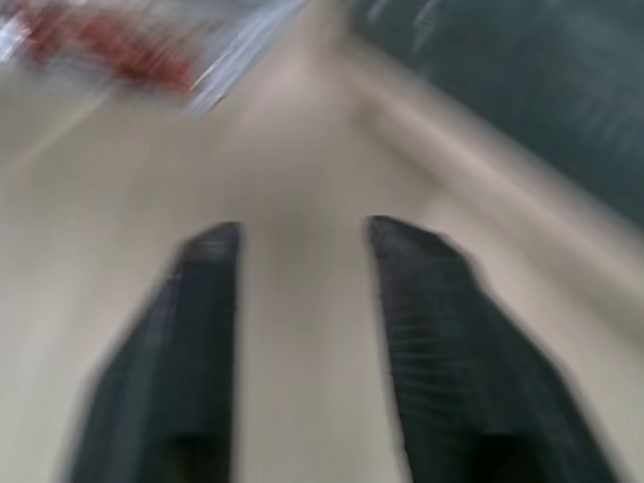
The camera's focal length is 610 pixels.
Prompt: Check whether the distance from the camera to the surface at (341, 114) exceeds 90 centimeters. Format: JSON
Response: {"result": false}

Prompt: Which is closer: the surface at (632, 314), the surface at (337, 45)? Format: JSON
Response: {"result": "surface at (632, 314)"}

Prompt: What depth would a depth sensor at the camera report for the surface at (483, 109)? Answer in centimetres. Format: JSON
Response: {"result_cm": 30.4}

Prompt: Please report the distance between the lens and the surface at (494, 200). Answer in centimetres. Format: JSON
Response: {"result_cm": 29.5}

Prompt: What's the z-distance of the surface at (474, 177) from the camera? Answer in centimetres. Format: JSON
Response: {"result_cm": 29.9}

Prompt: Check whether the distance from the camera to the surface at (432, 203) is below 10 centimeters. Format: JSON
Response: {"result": false}

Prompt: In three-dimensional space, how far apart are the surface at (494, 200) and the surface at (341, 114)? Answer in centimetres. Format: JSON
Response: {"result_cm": 13.8}

